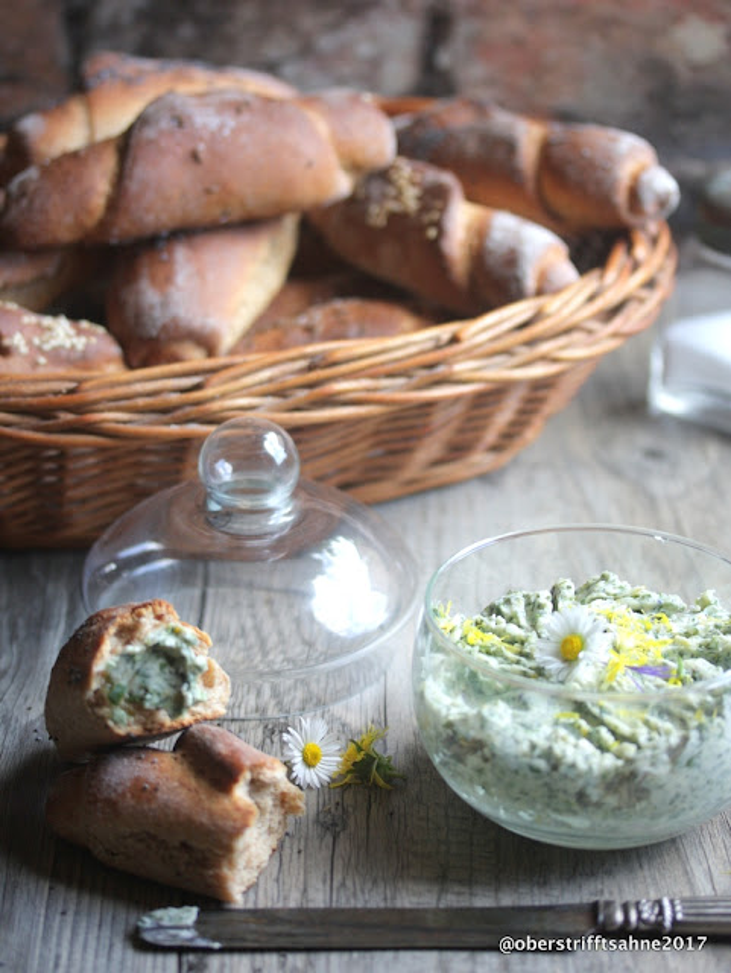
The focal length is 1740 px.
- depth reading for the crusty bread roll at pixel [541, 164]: 75.6cm.
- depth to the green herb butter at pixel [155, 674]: 51.3cm.
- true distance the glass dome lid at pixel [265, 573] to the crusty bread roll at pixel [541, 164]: 26.8cm.
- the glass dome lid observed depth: 58.0cm.
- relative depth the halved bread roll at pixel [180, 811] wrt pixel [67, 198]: -19.5cm.
